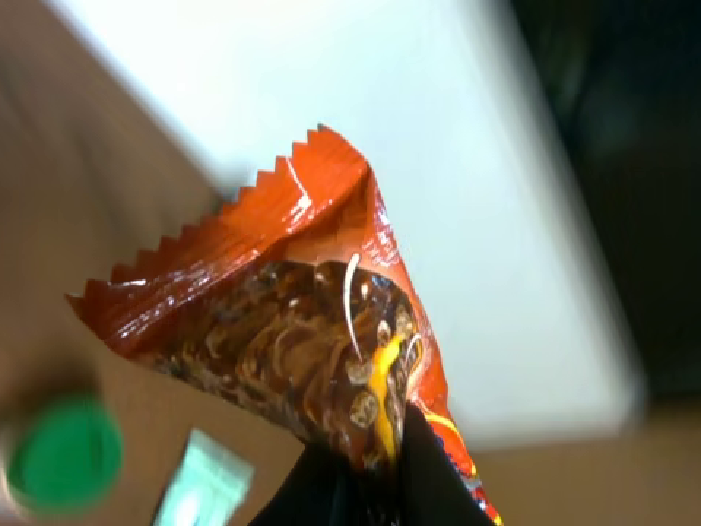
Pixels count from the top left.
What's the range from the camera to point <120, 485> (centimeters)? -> 41.1 centimeters.
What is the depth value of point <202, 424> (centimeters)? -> The depth is 49.2 centimeters.
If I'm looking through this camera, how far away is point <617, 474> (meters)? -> 0.855 meters, roughly.
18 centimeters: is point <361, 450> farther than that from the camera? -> No.
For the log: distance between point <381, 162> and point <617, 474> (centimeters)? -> roughly 74.6 centimeters
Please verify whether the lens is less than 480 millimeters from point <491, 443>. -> No.
